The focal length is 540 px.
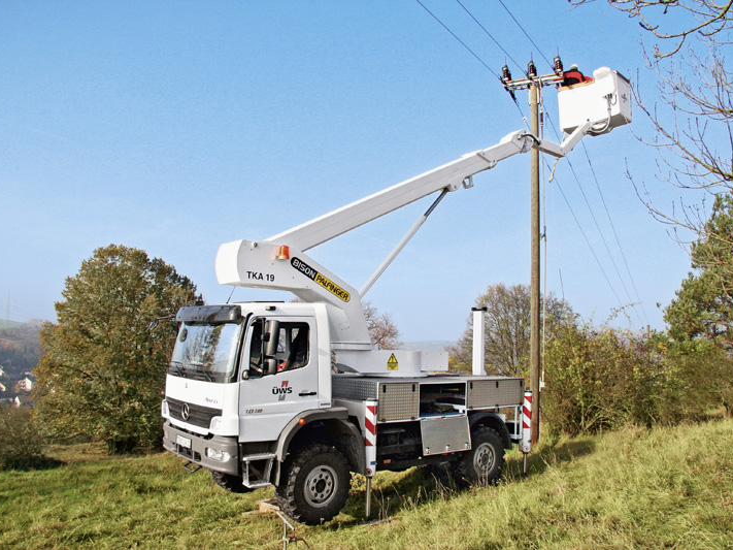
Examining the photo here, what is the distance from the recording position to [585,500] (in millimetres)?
6307

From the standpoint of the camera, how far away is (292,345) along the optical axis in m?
7.39

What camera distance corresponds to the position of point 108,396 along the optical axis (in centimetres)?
2787

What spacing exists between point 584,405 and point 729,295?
897cm

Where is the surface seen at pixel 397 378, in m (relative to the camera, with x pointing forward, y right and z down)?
(8.50, 0.49, 1.62)

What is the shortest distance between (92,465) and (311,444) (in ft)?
32.0

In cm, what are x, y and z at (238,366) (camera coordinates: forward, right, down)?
(672, -159, 114)

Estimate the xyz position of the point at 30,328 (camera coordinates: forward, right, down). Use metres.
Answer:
(79.51, -49.47, 7.90)

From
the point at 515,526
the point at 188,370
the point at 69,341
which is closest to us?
the point at 515,526

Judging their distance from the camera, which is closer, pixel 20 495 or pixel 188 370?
pixel 188 370

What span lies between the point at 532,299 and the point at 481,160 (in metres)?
4.51

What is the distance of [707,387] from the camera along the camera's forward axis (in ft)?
49.7

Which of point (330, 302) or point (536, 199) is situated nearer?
point (330, 302)

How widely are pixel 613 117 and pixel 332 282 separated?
759 cm

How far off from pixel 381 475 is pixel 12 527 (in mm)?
5837

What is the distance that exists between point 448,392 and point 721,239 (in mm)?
5429

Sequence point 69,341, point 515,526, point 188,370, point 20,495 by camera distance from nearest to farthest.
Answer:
point 515,526 < point 188,370 < point 20,495 < point 69,341

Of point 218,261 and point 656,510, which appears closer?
point 656,510

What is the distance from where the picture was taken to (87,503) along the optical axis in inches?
333

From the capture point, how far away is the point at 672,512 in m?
5.58

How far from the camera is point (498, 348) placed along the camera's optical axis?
3588cm

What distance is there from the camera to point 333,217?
27.4ft

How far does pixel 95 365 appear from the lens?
27.5m
